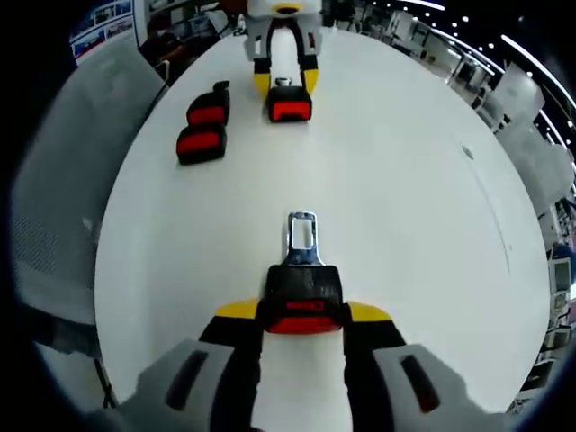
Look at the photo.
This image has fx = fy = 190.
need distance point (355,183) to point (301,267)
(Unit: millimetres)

Around 104mm.

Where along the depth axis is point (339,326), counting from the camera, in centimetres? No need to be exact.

Around 10cm.

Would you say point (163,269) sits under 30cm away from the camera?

Yes.

